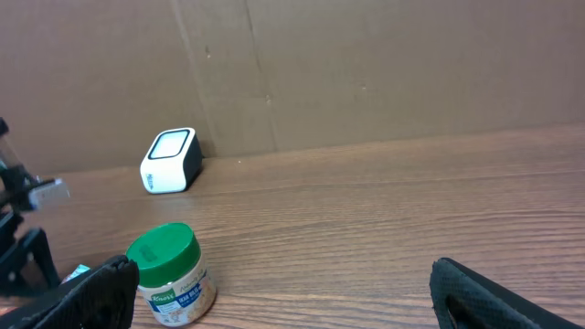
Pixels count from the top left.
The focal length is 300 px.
left/right shift for the green lid: 118 millimeters left
distance, fingertips to the jar: 225 millimeters
the green lid distance along gripper axis: 146 millimeters
